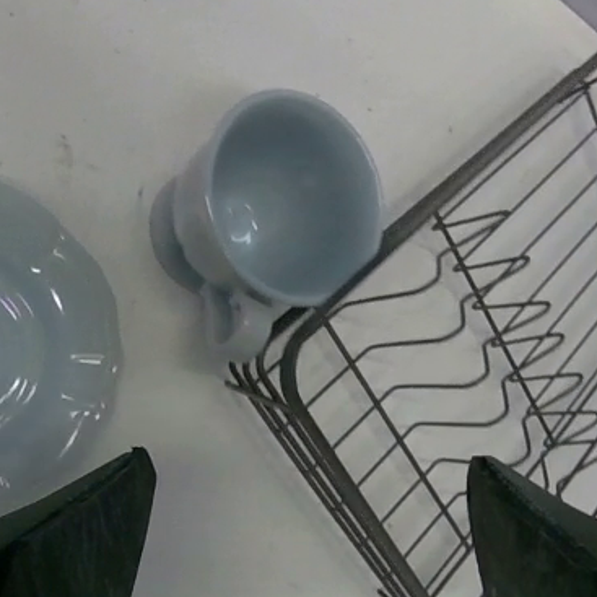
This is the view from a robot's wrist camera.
The remaining forward travel before the fingers are even with the rack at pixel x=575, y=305 is 30 cm.
The remaining forward travel before the fingers are even with the cup is 18 cm.
The off-center distance of the rack from the gripper centerline is 20 cm to the right.
The side of the gripper that the cup is on is the left.
